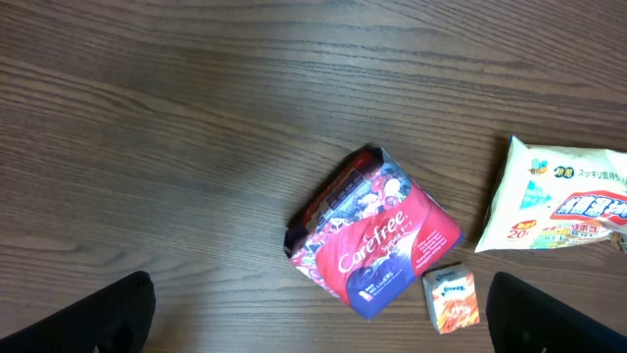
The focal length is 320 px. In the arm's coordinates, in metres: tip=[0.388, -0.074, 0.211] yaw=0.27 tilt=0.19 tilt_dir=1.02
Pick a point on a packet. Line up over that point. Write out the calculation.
Packet: pixel (558, 209)
Spot straight below the gripper: (281, 139)
Error right in the picture ~ 0.281 m
Error up in the picture ~ -0.071 m
Picture right, in the arm's axes = (cos(yaw), sin(yaw)) = (cos(0.27), sin(0.27)) = (0.964, 0.267)
Picture up, in the arm's axes = (-sin(yaw), cos(yaw)) = (-0.267, 0.964)
Move = error right * picture right + error up * picture up = 0.281 * (0.964, 0.267) + (-0.071) * (-0.267, 0.964) = (0.290, 0.007) m
Target = tip + move = (0.388, -0.074) + (0.290, 0.007) = (0.678, -0.067) m
Distance to move = sqrt(0.290**2 + 0.007**2) = 0.290 m
Lined up to begin with (within 0.02 m)? 0.290 >= 0.02, so no
